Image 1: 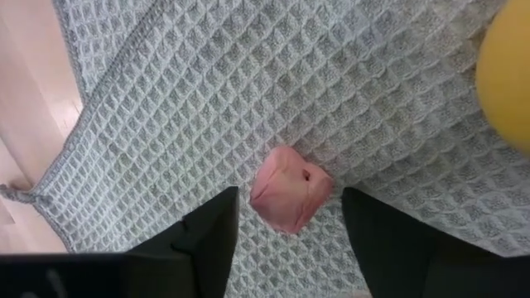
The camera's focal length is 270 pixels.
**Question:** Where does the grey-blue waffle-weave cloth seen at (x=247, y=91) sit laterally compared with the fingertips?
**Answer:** For the grey-blue waffle-weave cloth seen at (x=247, y=91): 1.8 centimetres left.

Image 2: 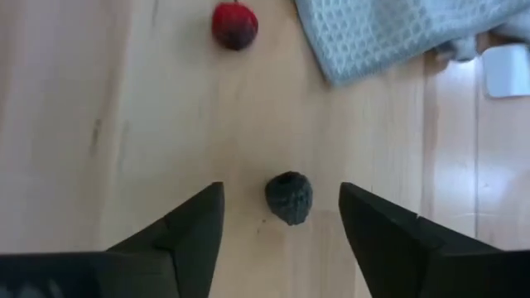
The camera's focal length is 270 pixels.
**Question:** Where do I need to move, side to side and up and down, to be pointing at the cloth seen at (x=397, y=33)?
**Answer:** Approximately 7.4 centimetres right and 6.4 centimetres up.

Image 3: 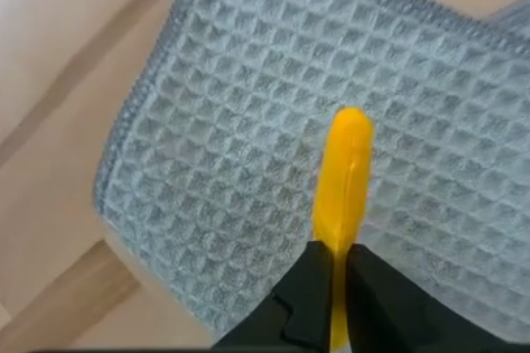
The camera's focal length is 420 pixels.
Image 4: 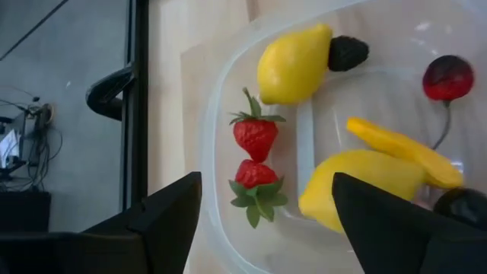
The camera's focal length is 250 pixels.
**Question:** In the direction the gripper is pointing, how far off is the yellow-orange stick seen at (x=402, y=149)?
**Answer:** Roughly 3.1 centimetres ahead of the tips.

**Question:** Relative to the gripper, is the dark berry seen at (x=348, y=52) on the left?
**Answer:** No.

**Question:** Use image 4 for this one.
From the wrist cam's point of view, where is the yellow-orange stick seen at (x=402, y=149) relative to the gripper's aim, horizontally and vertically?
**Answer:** The offset is 7.8 centimetres right and 0.3 centimetres up.

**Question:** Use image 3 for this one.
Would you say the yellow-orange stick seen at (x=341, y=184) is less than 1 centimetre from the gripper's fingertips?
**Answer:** No.

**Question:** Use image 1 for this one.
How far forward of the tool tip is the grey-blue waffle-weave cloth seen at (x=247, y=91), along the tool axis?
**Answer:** The grey-blue waffle-weave cloth seen at (x=247, y=91) is 0.9 centimetres ahead.

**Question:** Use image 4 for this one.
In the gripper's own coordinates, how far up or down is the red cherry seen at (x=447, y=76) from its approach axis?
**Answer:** Just 4.3 centimetres up.

